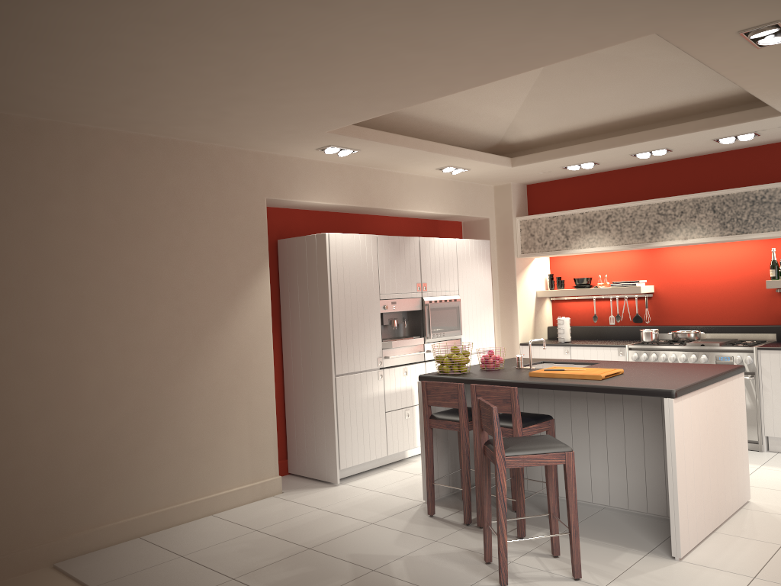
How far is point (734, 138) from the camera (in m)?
6.263
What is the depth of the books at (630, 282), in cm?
803.0
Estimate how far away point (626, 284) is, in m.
8.004
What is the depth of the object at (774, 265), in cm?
690.2
